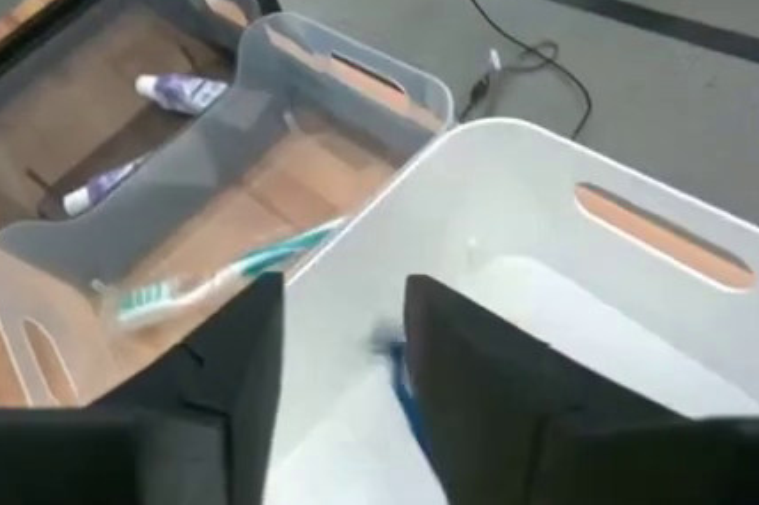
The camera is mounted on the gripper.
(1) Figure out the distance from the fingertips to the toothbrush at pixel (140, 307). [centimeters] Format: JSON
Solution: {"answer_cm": 23.7}
